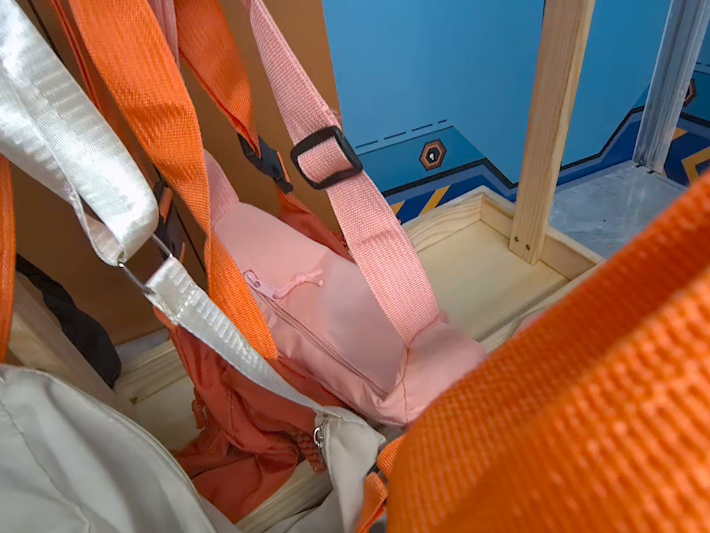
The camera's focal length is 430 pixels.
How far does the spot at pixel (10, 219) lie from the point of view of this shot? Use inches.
Roughly 10.6 inches from the viewpoint.
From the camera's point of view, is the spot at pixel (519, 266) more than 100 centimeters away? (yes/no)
No
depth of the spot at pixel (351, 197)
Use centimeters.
Looks like 26.3 centimeters.
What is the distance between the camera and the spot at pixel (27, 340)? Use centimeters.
About 29.3 centimeters from the camera.
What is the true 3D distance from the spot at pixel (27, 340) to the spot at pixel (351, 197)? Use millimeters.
224 millimeters
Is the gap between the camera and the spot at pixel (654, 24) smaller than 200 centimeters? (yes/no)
Yes
